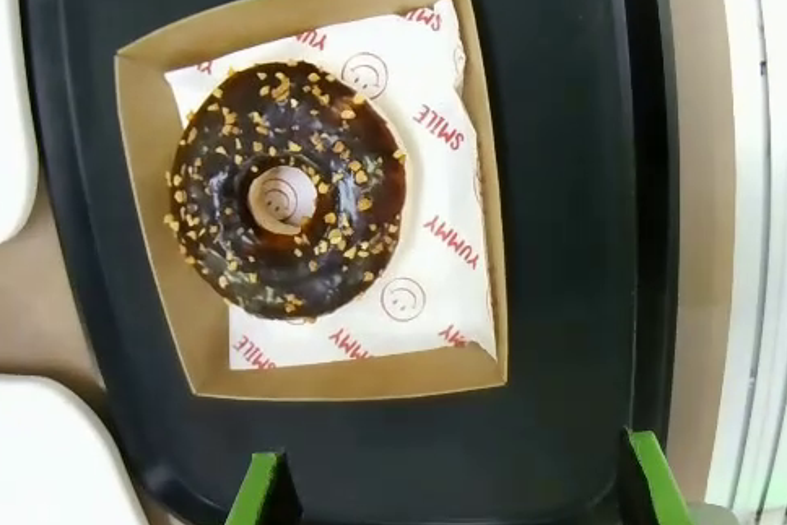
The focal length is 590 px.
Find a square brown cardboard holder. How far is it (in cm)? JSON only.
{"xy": [218, 31], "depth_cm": 19.5}
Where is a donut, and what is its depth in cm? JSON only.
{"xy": [295, 247], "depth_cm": 20.5}
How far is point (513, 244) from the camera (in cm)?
22.9
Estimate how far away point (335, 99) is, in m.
0.187
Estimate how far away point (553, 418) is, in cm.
25.0
